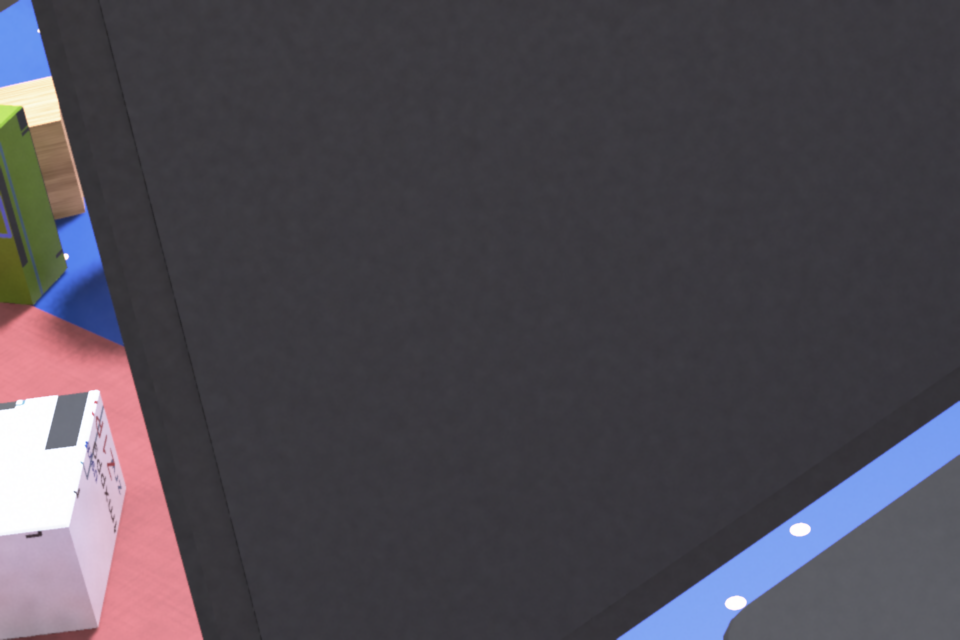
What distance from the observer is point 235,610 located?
0.55 meters

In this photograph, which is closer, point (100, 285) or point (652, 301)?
point (652, 301)

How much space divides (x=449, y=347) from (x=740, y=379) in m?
0.10

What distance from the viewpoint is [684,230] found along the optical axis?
60.0cm

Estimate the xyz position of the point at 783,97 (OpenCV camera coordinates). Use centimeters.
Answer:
(7.0, -5.1, 60.8)

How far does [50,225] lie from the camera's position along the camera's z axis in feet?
3.47

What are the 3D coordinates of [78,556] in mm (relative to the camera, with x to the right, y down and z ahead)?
(-129, 76, 848)

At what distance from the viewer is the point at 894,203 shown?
647 mm

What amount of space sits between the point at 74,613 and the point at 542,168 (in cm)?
35.3

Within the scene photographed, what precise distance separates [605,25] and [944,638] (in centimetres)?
28.9

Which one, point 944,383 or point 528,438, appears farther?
point 944,383

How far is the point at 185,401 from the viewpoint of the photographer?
520mm

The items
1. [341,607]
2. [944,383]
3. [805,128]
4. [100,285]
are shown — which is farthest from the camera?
[100,285]

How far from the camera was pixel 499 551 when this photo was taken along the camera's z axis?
0.59m

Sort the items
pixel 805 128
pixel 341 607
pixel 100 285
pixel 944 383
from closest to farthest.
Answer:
pixel 341 607, pixel 805 128, pixel 944 383, pixel 100 285

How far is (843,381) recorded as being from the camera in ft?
2.15

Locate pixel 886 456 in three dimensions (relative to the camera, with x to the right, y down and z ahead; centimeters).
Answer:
(13.5, 4.5, 87.7)

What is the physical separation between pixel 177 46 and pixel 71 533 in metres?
0.38

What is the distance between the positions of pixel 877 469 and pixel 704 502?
24.8 cm

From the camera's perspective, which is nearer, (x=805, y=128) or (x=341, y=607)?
(x=341, y=607)

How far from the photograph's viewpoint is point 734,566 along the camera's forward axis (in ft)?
2.75

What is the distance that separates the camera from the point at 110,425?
96.6 cm

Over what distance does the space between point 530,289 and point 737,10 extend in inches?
3.11
